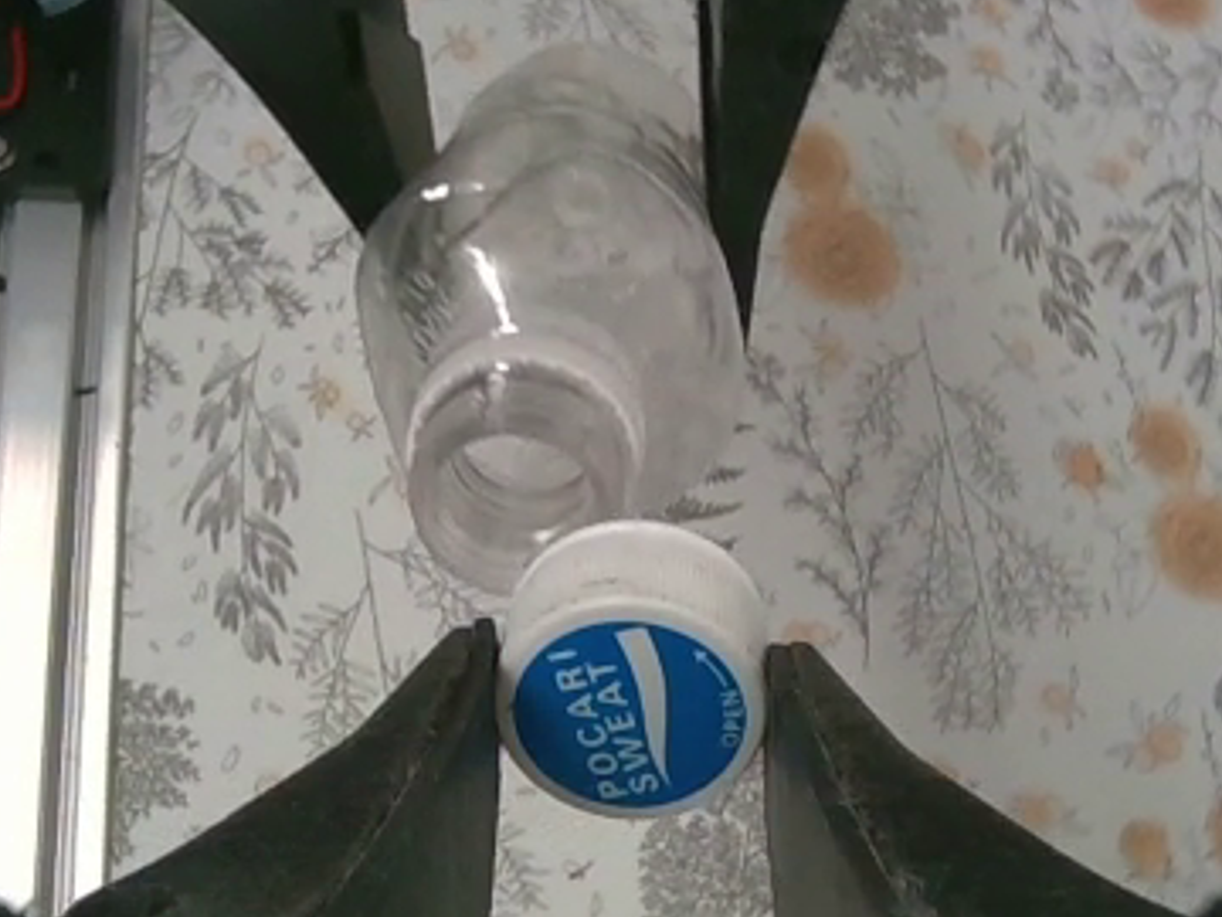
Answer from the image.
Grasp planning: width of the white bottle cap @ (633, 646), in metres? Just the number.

0.027

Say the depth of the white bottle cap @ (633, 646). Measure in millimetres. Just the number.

138

